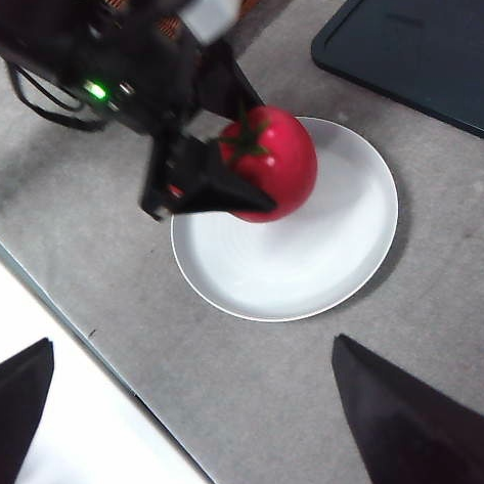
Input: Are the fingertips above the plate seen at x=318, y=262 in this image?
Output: No.
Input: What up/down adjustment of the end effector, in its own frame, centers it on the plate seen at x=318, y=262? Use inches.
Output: You'd move 3.0 in down.
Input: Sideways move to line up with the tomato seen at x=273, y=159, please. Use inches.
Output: About 2.1 in right.
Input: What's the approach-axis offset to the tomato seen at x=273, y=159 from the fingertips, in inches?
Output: Estimated 7.9 in.
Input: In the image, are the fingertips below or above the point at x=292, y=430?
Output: The fingertips appear above the point at x=292, y=430 in the image.
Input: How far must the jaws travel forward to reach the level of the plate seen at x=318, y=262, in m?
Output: 0.232 m ahead.
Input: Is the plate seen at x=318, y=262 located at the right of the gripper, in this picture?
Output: yes
